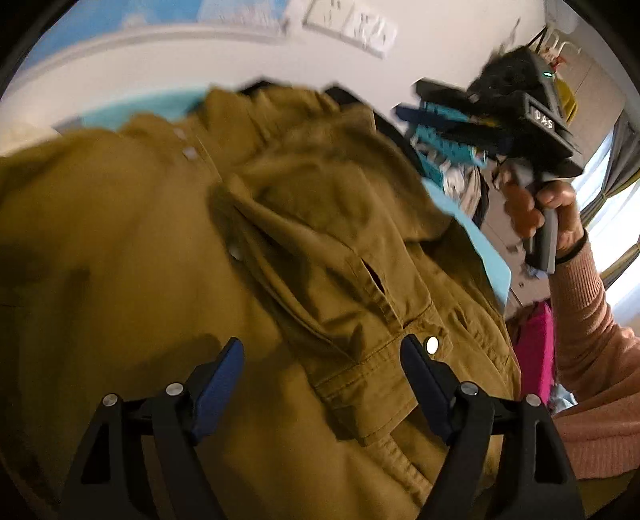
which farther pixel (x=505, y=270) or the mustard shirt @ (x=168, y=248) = Pixel (x=505, y=270)
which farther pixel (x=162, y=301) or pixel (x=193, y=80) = Pixel (x=193, y=80)
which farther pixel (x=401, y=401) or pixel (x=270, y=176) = Pixel (x=270, y=176)
